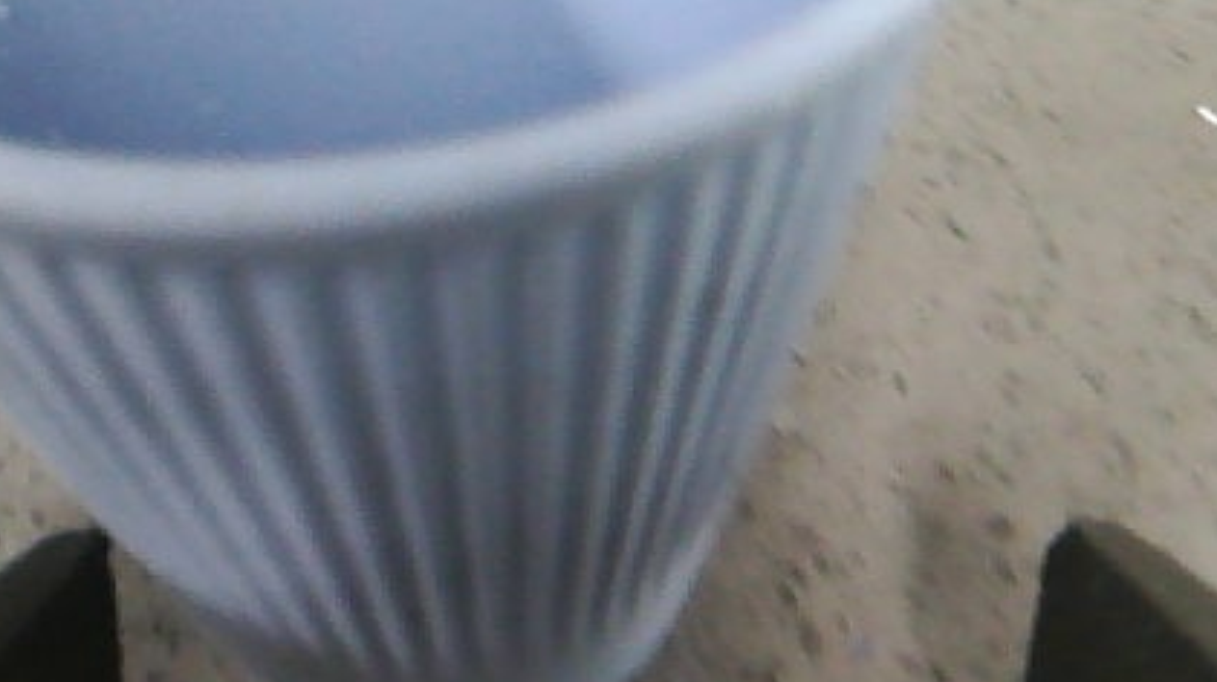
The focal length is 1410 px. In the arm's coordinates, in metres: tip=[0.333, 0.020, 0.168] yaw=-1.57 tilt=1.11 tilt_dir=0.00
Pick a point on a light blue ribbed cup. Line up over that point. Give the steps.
Light blue ribbed cup: pixel (339, 21)
Where the gripper would land: (605, 628)
Offset right in the picture ≈ -0.024 m
Offset up in the picture ≈ 0.055 m
Picture right, in the arm's axes = (cos(yaw), sin(yaw)) = (cos(-1.57), sin(-1.57)) = (0.001, -1.000)
Picture up, in the arm's axes = (-sin(yaw), cos(yaw)) = (1.000, 0.001)
Move = offset right × picture right + offset up × picture up = -0.024 × (0.001, -1.000) + 0.055 × (1.000, 0.001) = (0.055, 0.024) m
Target = tip + move = (0.333, 0.020) + (0.055, 0.024) = (0.388, 0.044) m
Length of the move = √(0.055² + 0.024²) = 0.060 m
Lined up before the move (within 0.02 m)? 0.060 ≥ 0.02, so no
